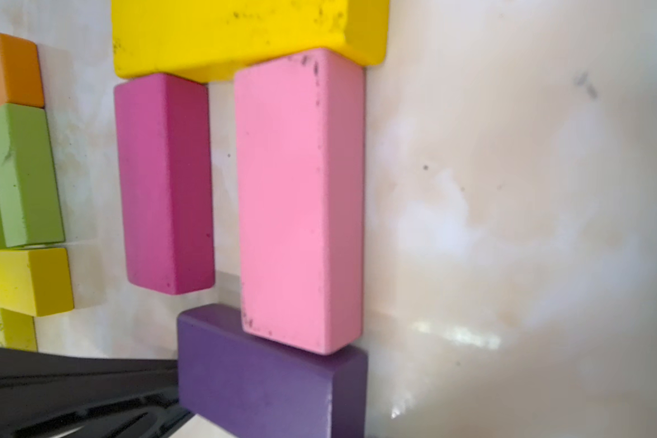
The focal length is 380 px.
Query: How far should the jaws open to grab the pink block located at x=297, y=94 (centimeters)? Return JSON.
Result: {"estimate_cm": 3.0}
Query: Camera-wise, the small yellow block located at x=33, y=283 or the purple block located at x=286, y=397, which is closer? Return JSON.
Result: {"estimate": "purple block"}
